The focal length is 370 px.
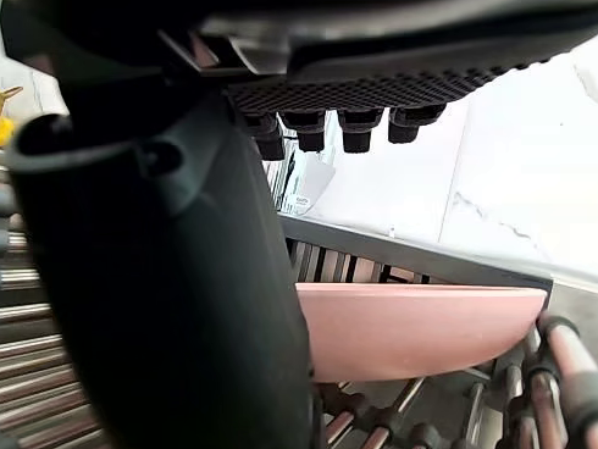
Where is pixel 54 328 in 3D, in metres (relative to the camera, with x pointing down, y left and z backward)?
(0.043, 0.101, -0.165)

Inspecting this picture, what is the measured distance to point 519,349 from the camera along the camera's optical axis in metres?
0.13

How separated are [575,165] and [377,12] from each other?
0.39m

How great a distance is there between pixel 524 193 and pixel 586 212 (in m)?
0.06

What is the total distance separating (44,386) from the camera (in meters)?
0.15

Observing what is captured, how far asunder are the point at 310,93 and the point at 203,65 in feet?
0.07

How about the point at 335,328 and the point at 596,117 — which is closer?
the point at 335,328

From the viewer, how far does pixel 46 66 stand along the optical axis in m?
0.05

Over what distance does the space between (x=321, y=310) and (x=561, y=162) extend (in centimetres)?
35.4

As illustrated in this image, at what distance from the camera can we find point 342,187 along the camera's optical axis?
18.08 inches

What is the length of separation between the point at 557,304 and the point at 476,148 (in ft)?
0.74

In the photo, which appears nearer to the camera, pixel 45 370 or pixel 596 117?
pixel 45 370

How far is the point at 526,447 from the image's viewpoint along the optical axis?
0.286ft

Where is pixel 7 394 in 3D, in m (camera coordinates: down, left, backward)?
(0.059, 0.101, -0.139)

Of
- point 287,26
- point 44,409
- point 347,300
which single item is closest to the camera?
point 287,26

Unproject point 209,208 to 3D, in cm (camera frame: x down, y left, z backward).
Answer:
(-0.2, 1.2, -5.1)

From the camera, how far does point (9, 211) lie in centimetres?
14.7

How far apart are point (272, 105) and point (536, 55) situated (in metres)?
0.05

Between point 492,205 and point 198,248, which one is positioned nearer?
point 198,248

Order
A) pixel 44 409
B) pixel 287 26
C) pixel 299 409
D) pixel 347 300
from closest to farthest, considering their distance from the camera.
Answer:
pixel 287 26 → pixel 299 409 → pixel 347 300 → pixel 44 409

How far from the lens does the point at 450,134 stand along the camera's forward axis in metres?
0.40

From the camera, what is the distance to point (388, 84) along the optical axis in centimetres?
6.7

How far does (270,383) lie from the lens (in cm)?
6.2
